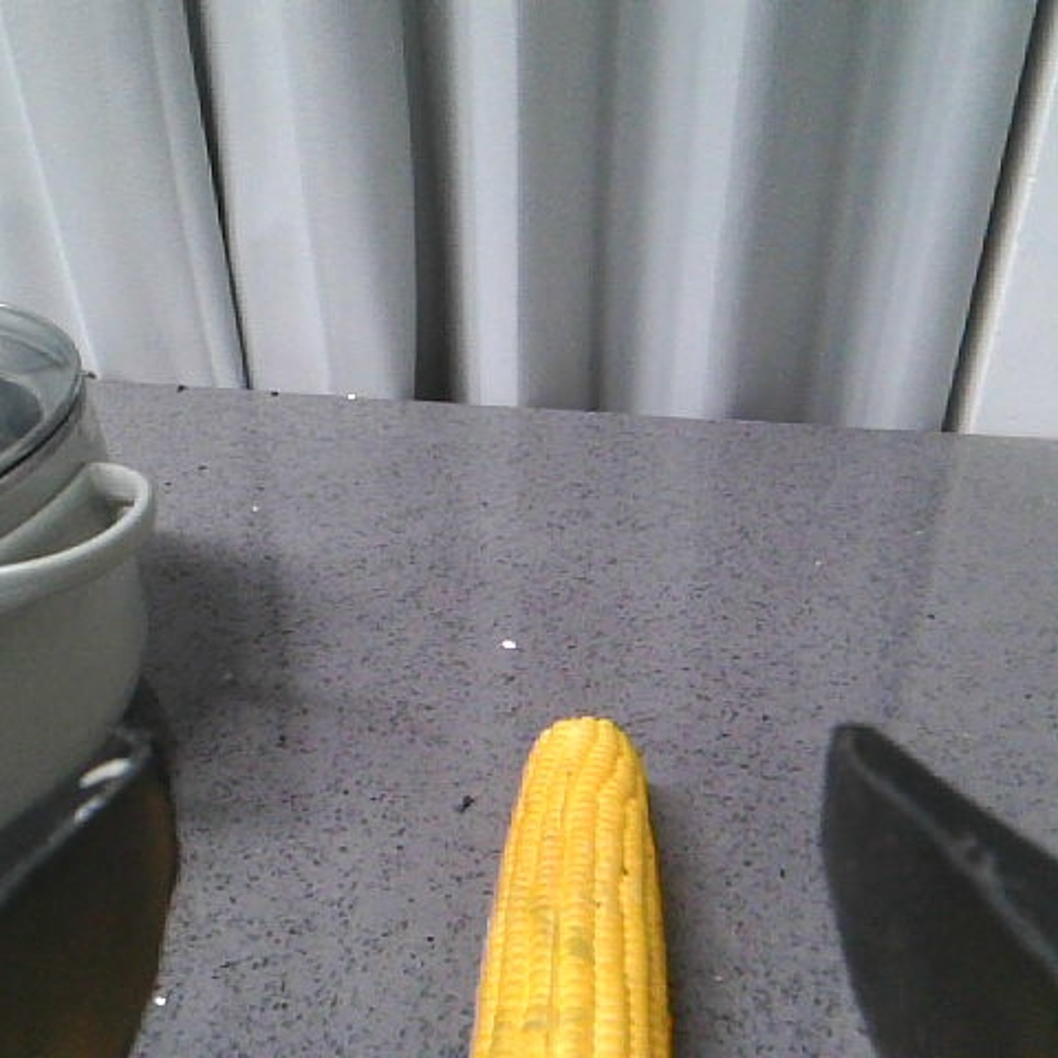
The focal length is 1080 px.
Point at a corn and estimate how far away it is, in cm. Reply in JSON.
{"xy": [574, 948], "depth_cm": 28.2}
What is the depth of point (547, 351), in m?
0.704
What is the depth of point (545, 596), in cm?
51.2
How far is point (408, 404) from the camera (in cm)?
70.2
